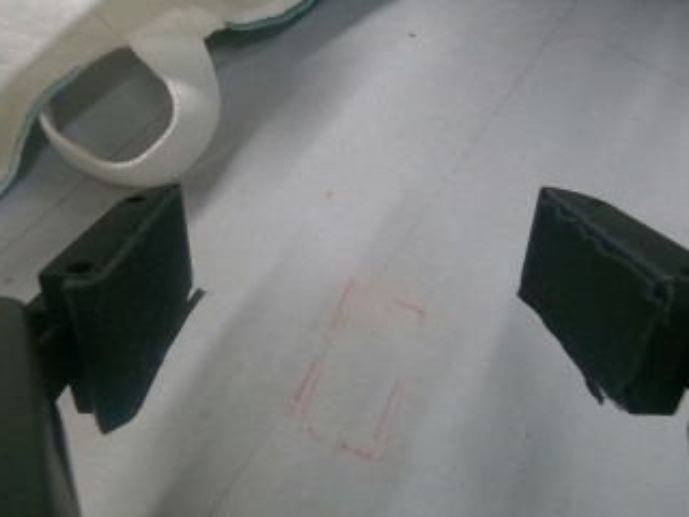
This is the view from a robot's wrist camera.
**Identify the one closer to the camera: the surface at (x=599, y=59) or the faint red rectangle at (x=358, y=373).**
Going with the faint red rectangle at (x=358, y=373).

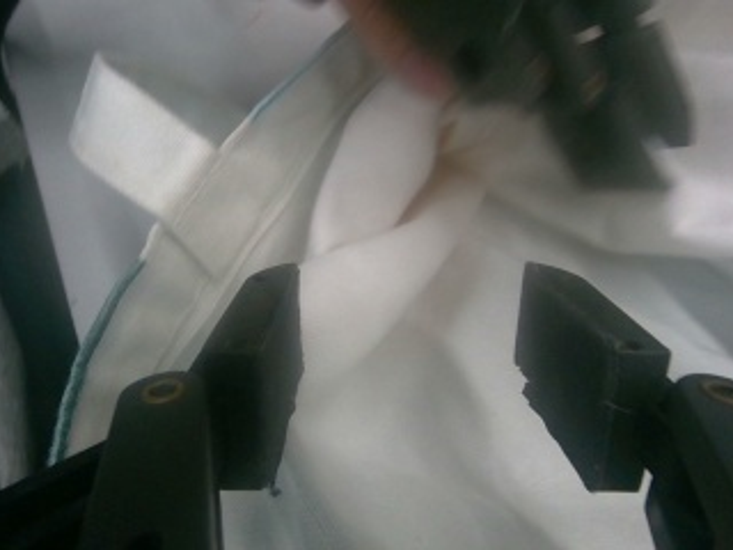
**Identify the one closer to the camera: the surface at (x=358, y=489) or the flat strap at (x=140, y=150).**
Going with the flat strap at (x=140, y=150).

